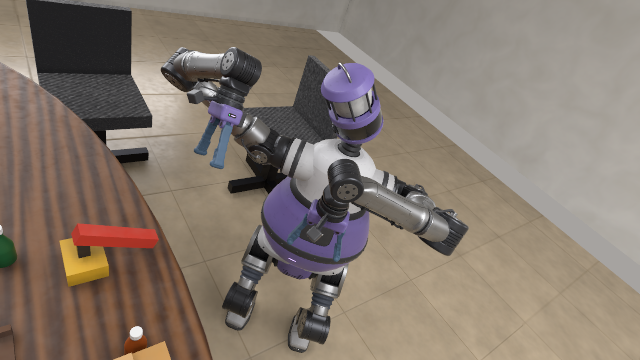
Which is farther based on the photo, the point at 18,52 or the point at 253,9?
the point at 253,9

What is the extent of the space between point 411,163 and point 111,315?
10.250 ft

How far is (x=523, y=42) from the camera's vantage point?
4.11 metres

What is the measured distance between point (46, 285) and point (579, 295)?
3463 mm

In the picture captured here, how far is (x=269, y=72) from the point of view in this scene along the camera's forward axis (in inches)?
168.37

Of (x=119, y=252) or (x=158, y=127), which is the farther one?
(x=158, y=127)

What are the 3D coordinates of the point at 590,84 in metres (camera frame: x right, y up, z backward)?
(2.699, 0.953, -3.680)

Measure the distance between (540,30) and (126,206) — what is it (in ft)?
14.39

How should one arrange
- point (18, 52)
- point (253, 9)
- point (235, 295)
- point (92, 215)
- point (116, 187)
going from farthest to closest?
point (253, 9) > point (18, 52) > point (235, 295) > point (116, 187) > point (92, 215)

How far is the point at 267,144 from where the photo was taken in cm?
115.8

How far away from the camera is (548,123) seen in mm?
4030

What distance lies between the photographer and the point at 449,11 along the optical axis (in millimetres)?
4741

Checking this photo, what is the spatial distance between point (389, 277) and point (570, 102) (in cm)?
294.5

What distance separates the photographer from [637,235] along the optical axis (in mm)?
3564

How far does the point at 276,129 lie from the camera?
239.9 centimetres

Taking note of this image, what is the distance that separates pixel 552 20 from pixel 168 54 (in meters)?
4.02

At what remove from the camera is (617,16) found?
11.284 ft

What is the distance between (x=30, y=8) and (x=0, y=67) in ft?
1.38

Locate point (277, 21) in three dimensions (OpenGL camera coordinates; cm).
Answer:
(-64.8, 241.6, -562.3)

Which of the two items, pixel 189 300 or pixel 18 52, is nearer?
pixel 189 300

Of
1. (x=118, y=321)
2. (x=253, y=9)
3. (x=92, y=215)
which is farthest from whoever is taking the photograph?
(x=253, y=9)

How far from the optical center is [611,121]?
11.784ft

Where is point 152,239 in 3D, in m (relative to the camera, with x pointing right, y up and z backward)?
(-0.519, -0.184, -1.144)
